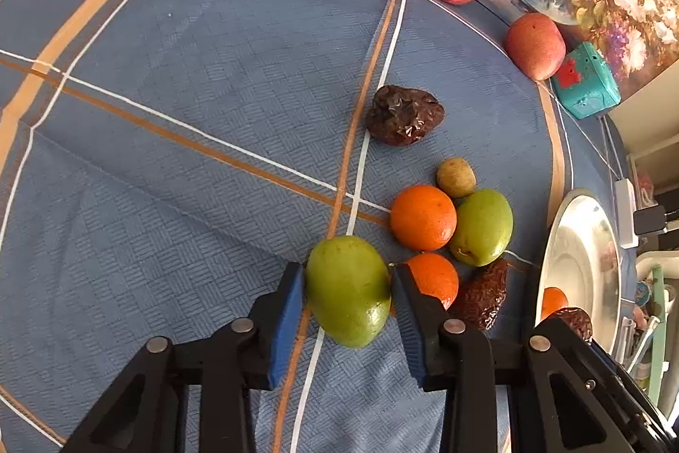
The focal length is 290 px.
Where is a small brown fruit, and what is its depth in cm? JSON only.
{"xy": [456, 180], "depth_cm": 16.7}
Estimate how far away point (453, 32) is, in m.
0.229
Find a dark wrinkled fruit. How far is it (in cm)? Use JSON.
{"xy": [401, 115], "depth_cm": 15.1}
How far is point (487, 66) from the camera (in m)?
0.234
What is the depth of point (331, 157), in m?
0.158
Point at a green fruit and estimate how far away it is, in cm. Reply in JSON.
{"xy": [345, 274], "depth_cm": 11.4}
